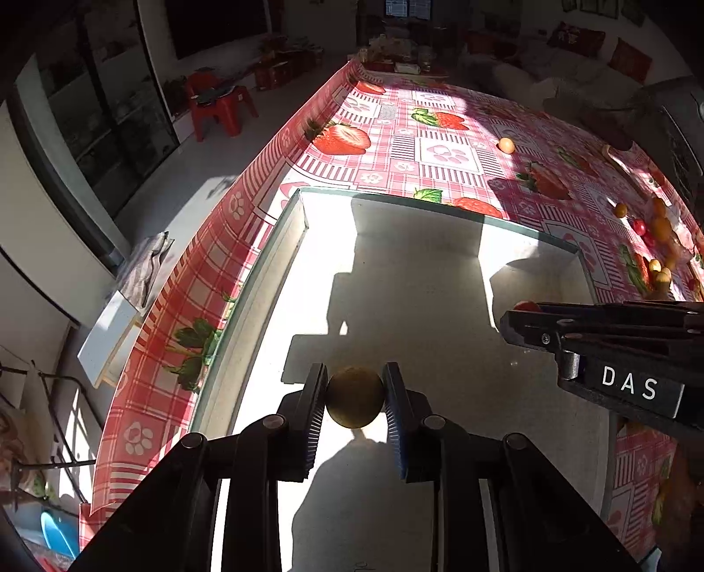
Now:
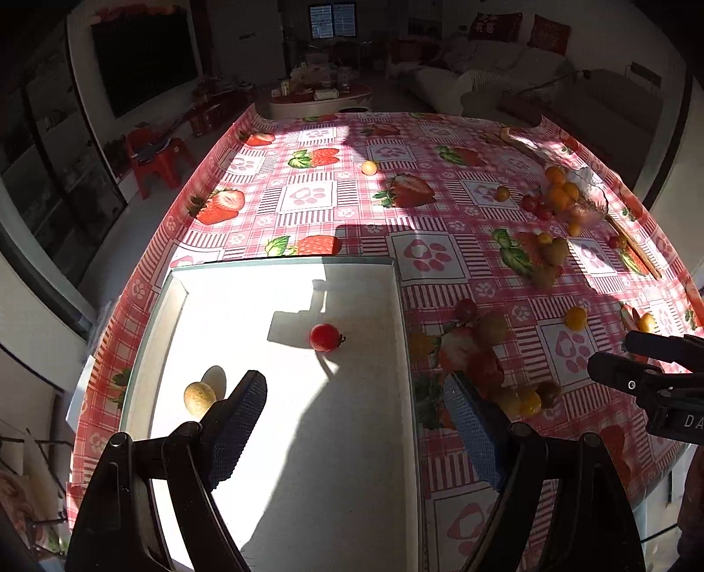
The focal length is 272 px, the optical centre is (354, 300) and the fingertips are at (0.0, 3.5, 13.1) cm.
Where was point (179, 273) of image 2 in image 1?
[308, 196]
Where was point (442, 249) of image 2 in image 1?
[588, 250]
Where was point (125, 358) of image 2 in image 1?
[199, 302]
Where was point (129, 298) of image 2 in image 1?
[223, 214]
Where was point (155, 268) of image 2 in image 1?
[261, 185]
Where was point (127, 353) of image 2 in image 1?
[205, 295]
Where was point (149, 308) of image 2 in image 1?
[247, 236]
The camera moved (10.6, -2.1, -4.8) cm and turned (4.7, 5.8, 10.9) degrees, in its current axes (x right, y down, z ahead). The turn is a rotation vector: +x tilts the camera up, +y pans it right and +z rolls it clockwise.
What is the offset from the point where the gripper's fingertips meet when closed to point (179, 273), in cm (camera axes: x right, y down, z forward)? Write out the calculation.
Same point in image 1: (308, 196)
Lens distortion: too large to triangulate
Depth ≈ 21.6 cm
Right of the camera ≈ -16.4 cm
Down from the camera ≈ -2.5 cm
Offset = (right, down, depth) - fingertips = (-16.4, -2.5, 21.6) - (0.0, 3.5, 13.1) = (-16.4, -6.0, 8.5) cm
Between the fingers? no
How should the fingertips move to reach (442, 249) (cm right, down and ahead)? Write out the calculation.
Same point in image 1: (588, 250)
Lens distortion: too large to triangulate
Depth ≈ 26.2 cm
Right of the camera ≈ 8.9 cm
Down from the camera ≈ -5.2 cm
Offset = (right, down, depth) - fingertips = (8.9, -5.2, 26.2) - (0.0, 3.5, 13.1) = (8.9, -8.7, 13.1) cm
Between the fingers? no
